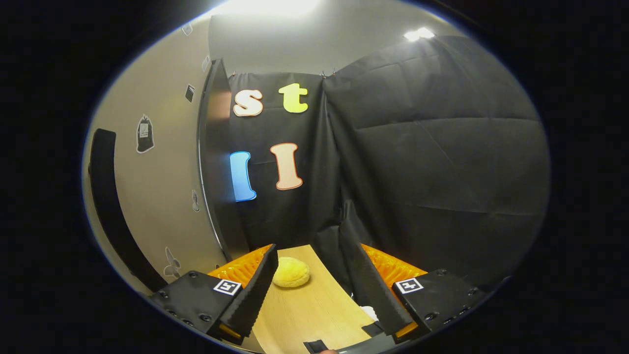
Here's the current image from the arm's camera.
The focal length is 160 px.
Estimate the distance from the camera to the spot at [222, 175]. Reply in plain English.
I'd say 45.5 centimeters.
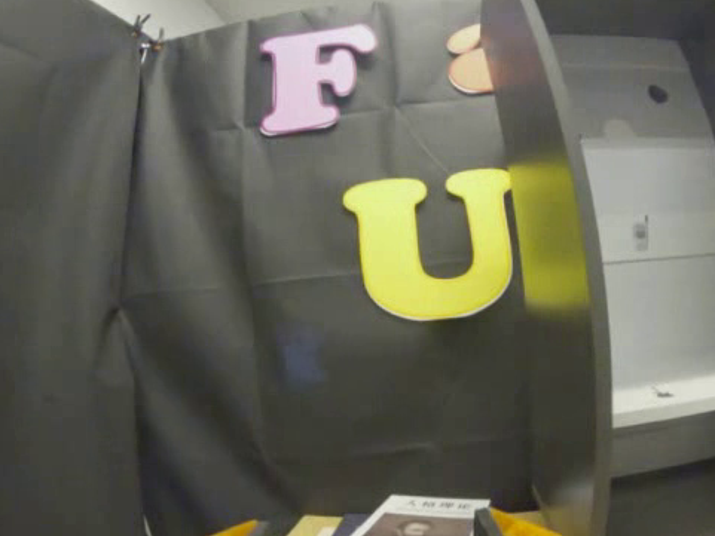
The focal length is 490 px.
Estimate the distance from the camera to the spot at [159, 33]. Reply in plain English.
I'd say 120.4 centimeters.
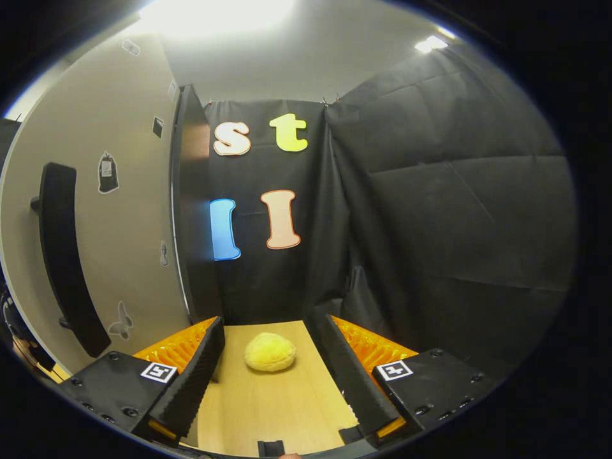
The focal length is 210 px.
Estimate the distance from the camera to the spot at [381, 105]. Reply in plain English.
I'd say 67.7 centimeters.
